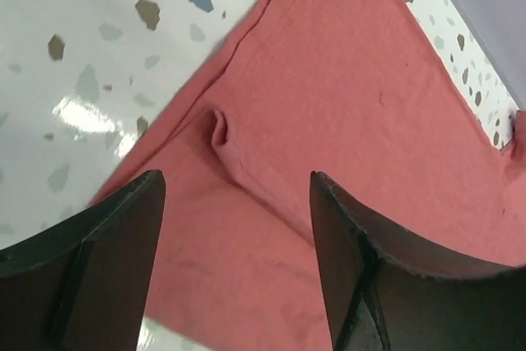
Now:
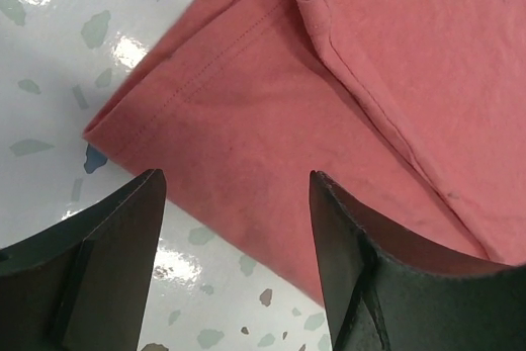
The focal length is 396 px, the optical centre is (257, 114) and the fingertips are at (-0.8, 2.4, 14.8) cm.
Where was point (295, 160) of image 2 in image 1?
[222, 256]
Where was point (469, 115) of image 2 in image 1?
[365, 196]
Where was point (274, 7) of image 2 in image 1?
[198, 142]
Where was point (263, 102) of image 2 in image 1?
[193, 215]
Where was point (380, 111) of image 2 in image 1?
[286, 210]
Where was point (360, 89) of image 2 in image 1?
[268, 197]
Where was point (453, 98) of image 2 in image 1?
[350, 185]
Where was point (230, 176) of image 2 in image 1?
[169, 278]
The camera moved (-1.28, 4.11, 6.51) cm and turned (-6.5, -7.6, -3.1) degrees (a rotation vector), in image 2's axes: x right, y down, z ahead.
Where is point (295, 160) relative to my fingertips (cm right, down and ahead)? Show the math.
In image 1: (222, 256)
Lens distortion: small
With the camera's turn undone = (222, 256) rotated by (6.5, 7.6, 3.1) degrees = (269, 206)
Disparity in y = 206 - 160 = 46 px
Pixels from centre = 206 - 114 = 92 px
Depth = (focal length * move down - pixels from centre * move ahead) / disparity = (396 * 4.11 - 92 * 6.51) / 46 = (1627.56 - 598.92) / 46 = 1028.64 / 46 = 22.4 cm
Right of the camera = (x - centre x) * depth / focal length = (295 - 257) * 22.4 / 396 = 2.1 cm
Down from the camera = (y - centre y) * depth / focal length = (160 - 114) * 22.4 / 396 = 2.6 cm
Offset = (right, down, depth) - fingertips = (2.1, 2.6, 22.4) - (-0.8, 2.4, 14.8) = (2.9, 0.2, 7.6) cm
Between the fingers? no
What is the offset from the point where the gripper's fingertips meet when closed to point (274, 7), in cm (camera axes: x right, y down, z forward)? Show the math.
In image 1: (198, 142)
Lens distortion: small
With the camera's turn undone = (198, 142) rotated by (6.5, 7.6, 3.1) degrees = (251, 95)
Disparity in y = 95 - 7 = 88 px
Pixels from centre = 95 - 114 = -19 px
Depth = (focal length * move down - pixels from centre * move ahead) / disparity = (396 * 4.11 - (-19) * 6.51) / 88 = (1627.56 - (-123.69)) / 88 = 1751.25 / 88 = 19.9 cm
Right of the camera = (x - centre x) * depth / focal length = (274 - 257) * 19.9 / 396 = 0.9 cm
Down from the camera = (y - centre y) * depth / focal length = (7 - 114) * 19.9 / 396 = -5.4 cm
Offset = (right, down, depth) - fingertips = (0.9, -5.4, 19.9) - (-0.8, 2.4, 14.8) = (1.7, -7.8, 5.1) cm
Between the fingers? no
